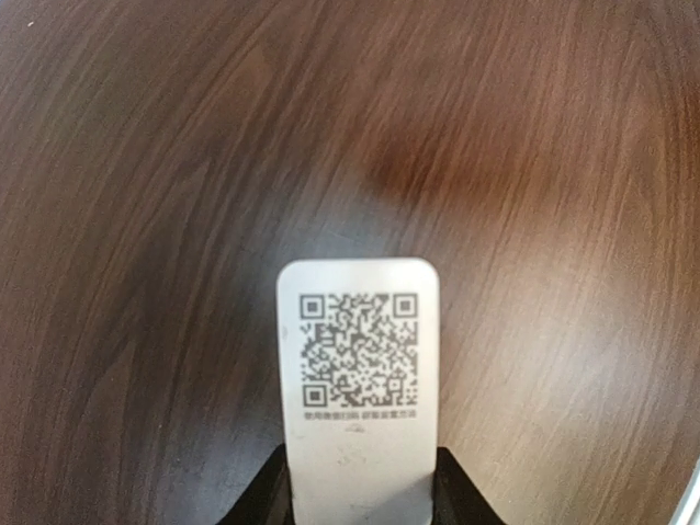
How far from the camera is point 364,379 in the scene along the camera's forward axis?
0.076m

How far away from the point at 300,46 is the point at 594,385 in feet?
0.645

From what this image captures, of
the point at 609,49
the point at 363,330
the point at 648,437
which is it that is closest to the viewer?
the point at 363,330

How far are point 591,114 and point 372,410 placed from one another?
16.2cm

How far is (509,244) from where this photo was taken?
13.1 centimetres

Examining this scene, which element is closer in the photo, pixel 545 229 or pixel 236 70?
pixel 545 229

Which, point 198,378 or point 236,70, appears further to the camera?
point 236,70

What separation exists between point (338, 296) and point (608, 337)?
11.8 centimetres

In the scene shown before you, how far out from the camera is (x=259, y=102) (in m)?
0.150

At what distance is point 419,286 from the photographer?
77mm

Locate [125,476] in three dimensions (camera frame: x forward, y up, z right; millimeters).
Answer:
(126, -95, -102)

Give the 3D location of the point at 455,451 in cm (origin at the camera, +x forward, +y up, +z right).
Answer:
(12.0, -6.9, 3.9)

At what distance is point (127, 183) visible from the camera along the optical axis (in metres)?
0.149

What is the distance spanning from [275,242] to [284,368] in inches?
2.74

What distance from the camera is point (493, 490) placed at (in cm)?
11.5

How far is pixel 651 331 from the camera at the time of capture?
12.0 centimetres

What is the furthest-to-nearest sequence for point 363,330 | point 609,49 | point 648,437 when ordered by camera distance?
point 609,49
point 648,437
point 363,330

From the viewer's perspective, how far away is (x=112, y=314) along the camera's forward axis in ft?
0.455

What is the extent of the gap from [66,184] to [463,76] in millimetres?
204

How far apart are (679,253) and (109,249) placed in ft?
0.865

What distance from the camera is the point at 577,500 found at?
11.1 cm

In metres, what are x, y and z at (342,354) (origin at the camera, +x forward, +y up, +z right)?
(0.076, -0.019, -0.002)

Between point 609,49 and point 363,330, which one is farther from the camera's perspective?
point 609,49
